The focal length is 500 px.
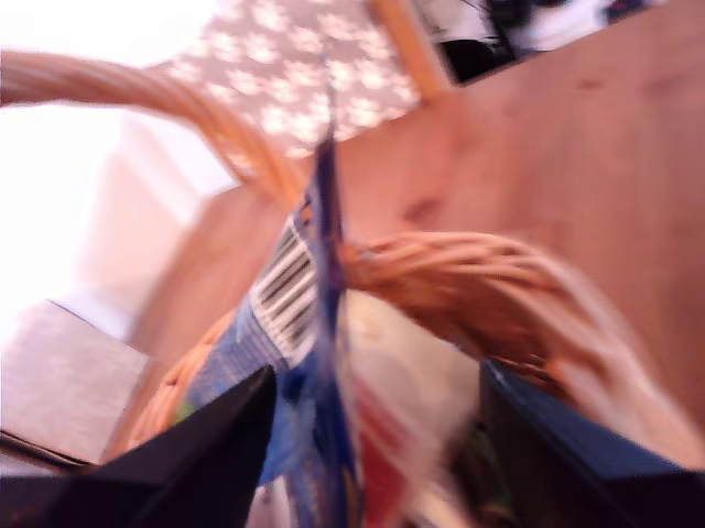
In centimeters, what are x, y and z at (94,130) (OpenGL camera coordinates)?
(-32.7, 17.2, -61.6)

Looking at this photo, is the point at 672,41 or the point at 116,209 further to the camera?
the point at 116,209

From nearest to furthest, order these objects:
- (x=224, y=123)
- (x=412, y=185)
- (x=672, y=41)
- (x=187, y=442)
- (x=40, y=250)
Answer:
(x=187, y=442) < (x=224, y=123) < (x=672, y=41) < (x=412, y=185) < (x=40, y=250)

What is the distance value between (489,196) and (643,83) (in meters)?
0.123

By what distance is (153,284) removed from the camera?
64.2cm

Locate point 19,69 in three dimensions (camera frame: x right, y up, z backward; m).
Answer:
(-0.087, 0.051, -0.127)

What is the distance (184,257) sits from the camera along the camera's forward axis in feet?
2.114

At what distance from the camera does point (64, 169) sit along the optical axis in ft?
1.910

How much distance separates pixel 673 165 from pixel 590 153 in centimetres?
5.3

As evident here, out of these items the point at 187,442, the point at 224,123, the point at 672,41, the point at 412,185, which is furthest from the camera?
the point at 412,185

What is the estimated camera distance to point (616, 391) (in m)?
0.130

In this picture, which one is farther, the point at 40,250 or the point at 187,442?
the point at 40,250

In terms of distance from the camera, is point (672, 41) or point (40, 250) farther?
point (40, 250)

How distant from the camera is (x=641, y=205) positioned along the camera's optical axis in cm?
28.1

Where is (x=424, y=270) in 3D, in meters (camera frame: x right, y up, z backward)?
(0.024, 0.000, -0.186)

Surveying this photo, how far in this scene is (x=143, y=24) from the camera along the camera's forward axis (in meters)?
0.644

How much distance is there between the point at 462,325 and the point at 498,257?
0.042 m

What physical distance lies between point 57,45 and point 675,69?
61.9cm

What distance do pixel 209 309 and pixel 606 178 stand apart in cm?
38.7

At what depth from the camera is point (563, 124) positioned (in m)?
0.360

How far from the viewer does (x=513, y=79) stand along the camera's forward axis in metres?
0.432

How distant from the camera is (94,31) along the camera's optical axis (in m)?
0.608

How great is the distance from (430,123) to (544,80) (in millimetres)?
109
